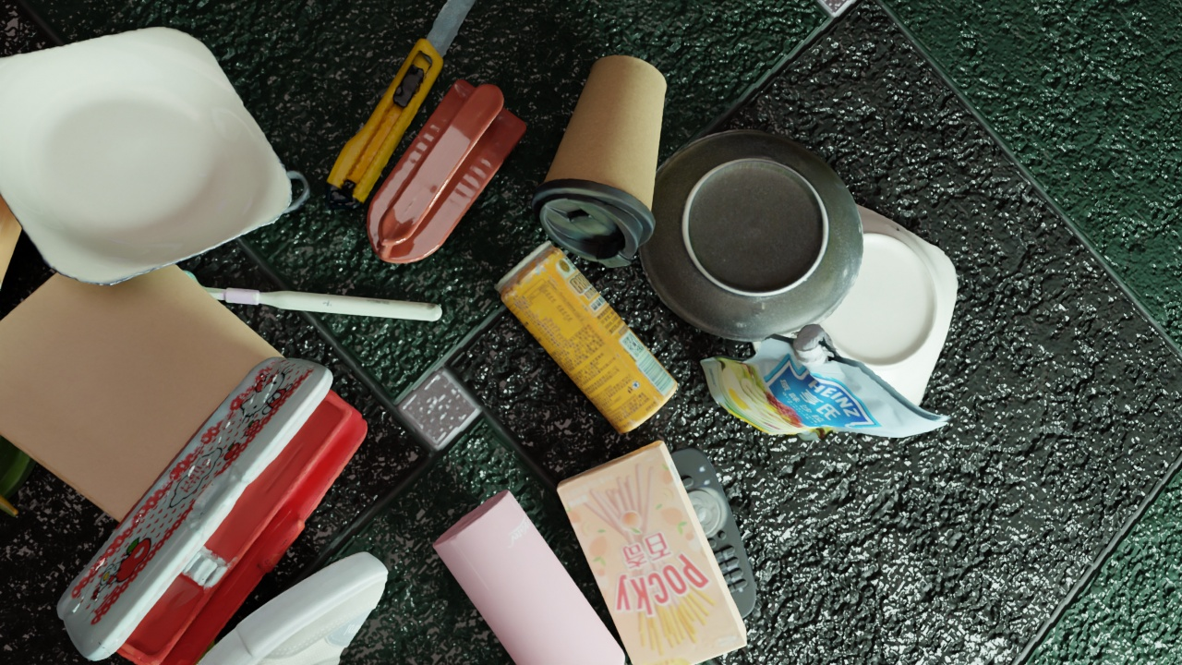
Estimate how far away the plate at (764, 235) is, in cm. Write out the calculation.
Edge pixels: (639, 252), (863, 252)
Physical size parallel to the image plane ≈ 17.5 cm
Apparent size = 863 - 639 = 224 px
Focal length ≈ 850 px
Depth = focal length × physical size / apparent size = 850 × 17.5 / 224 = 66.4 cm
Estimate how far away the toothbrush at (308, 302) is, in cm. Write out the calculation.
Edge pixels: (207, 292), (442, 314)
Physical size parallel to the image plane ≈ 17.0 cm
Apparent size = √((442 - 207)² + (314 - 292)²) = 236 px
Depth = focal length × physical size / apparent size = 850 × 17.0 / 236 = 61.2 cm
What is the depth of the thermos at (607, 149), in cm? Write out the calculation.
Edge pixels: (655, 67), (571, 253)
Physical size parallel to the image plane ≈ 15.3 cm
Apparent size = √((655 - 571)² + (253 - 67)²) = 204 px
Depth = focal length × physical size / apparent size = 850 × 15.3 / 204 = 63.8 cm
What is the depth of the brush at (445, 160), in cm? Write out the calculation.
Edge pixels: (501, 91), (381, 259)
Physical size parallel to the image plane ≈ 15.0 cm
Apparent size = √((501 - 381)² + (259 - 91)²) = 206 px
Depth = focal length × physical size / apparent size = 850 × 15.0 / 206 = 61.9 cm
